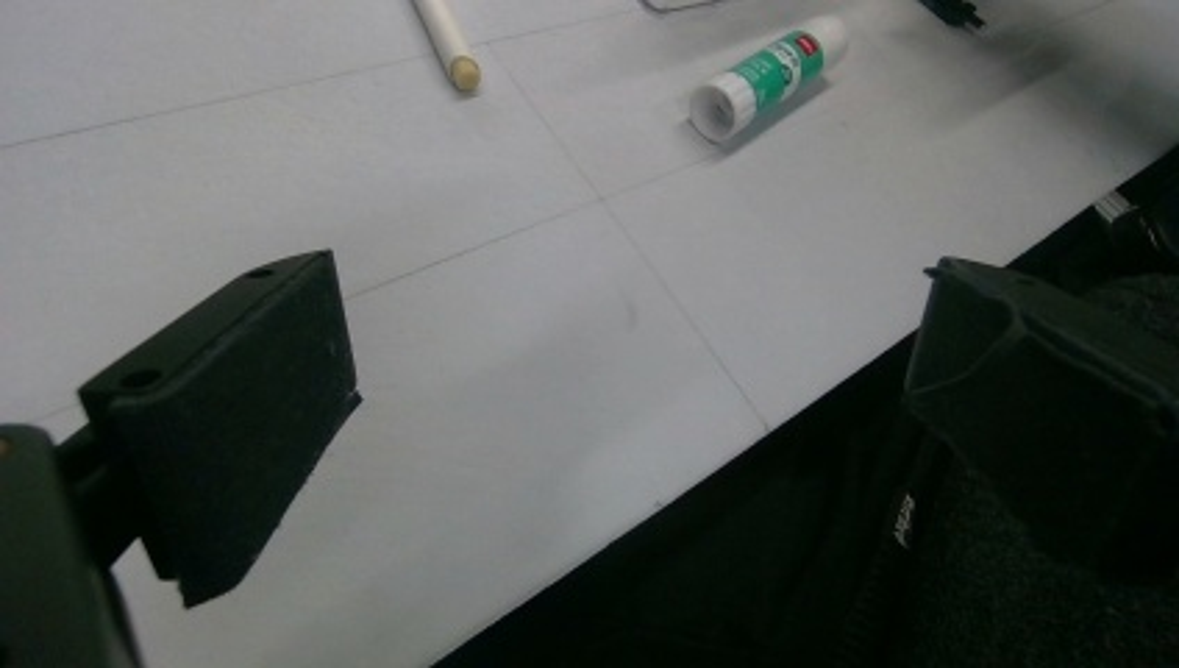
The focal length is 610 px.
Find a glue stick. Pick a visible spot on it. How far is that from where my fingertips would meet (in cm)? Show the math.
Where the fingertips would meet: at (616, 308), depth ≈ 10.8 cm
Glue stick: at (743, 90), depth ≈ 25.0 cm
Ahead = object depth - fingertip depth = 25.0 - 10.8 = 14.2 cm
Right of the fingertips ≈ 5.9 cm
Down from the fingertips ≈ -9.7 cm
Distance = √(ahead² + right² + down²) = √(14.2² + 5.9² + (-9.7)²) = 18.2 cm
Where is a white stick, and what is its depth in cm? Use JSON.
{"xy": [468, 79], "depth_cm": 23.9}
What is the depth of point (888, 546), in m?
0.247
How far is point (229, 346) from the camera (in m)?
0.065
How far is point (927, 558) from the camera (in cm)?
23.3
